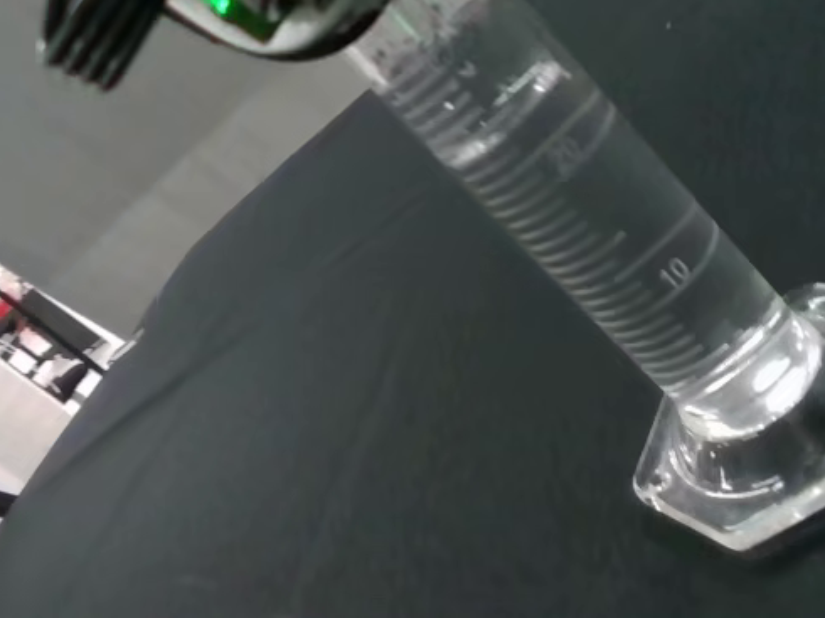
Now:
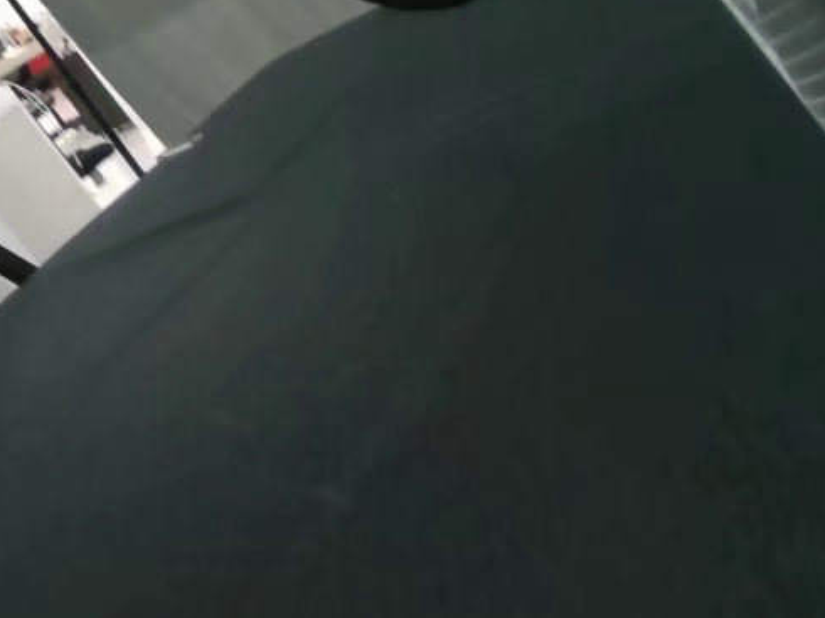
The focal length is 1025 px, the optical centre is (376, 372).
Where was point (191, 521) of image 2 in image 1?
out of view
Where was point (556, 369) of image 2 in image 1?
[448, 443]
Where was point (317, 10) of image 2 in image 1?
[233, 189]
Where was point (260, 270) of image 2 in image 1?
[203, 435]
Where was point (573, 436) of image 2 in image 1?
[468, 497]
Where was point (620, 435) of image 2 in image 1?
[504, 483]
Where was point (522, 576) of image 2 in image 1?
out of view
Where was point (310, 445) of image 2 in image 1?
[262, 578]
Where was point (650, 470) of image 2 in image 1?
[530, 506]
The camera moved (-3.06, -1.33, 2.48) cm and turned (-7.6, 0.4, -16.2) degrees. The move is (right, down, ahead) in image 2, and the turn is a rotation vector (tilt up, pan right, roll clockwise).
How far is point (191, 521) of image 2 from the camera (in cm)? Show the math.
Match in image 1: out of view, so can't triangulate
Depth ~ 32.0 cm
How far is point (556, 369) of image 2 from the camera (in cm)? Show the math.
Match in image 1: (448, 443)
Lens distortion: small
With the camera's turn undone = (448, 443) rotated by (7.6, -0.4, 16.2) degrees = (437, 325)
Disparity in x = 437 - 556 = -119 px
Pixels from centre = 437 - 376 = 61 px
Depth = (focal length * move right - pixels from centre * move ahead) / disparity = (1025 * (-3.06) - 61 * 2.48) / (-119) = (-3136.5 - 151.28) / (-119) = -3287.78 / (-119) = 27.6 cm
